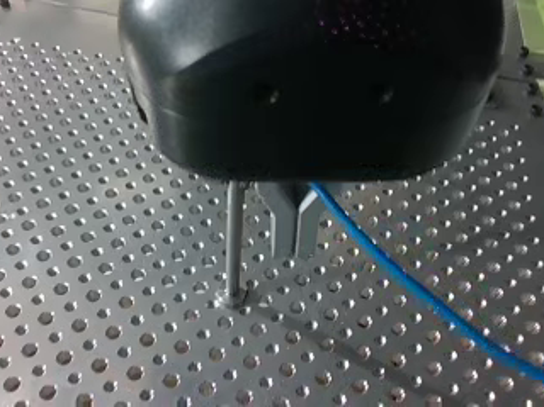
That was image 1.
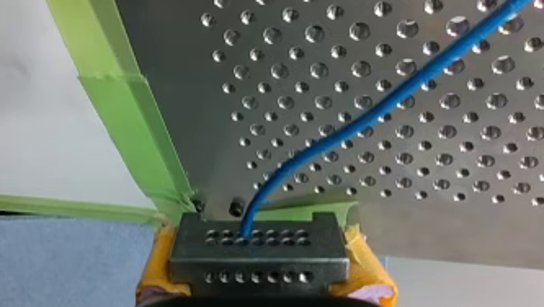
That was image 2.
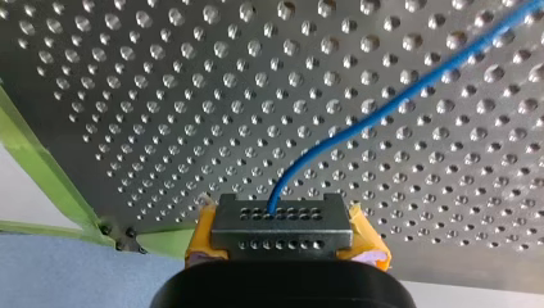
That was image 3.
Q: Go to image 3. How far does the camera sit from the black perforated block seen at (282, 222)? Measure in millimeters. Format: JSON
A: {"value_mm": 118}
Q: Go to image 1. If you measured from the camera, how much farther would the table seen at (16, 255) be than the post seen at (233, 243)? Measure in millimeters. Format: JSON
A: {"value_mm": 50}
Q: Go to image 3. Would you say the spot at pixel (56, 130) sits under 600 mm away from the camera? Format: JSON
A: {"value": true}
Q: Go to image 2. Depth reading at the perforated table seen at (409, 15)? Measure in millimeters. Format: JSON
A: {"value_mm": 219}
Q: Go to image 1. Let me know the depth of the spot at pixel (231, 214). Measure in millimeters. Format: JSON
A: {"value_mm": 249}
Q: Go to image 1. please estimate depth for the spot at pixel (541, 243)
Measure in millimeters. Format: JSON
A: {"value_mm": 357}
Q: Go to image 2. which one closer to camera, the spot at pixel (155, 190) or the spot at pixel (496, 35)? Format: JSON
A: {"value": "spot at pixel (496, 35)"}
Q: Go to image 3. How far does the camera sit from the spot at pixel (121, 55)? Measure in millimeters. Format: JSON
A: {"value_mm": 239}
